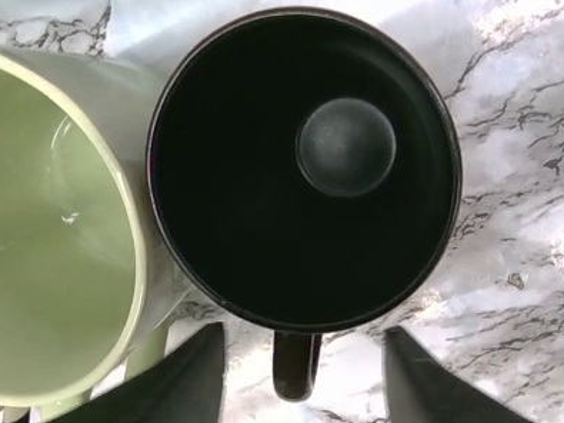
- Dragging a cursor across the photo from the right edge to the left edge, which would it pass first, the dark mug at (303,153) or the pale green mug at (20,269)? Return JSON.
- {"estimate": "the dark mug"}
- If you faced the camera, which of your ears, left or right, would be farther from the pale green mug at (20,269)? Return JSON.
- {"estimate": "left"}
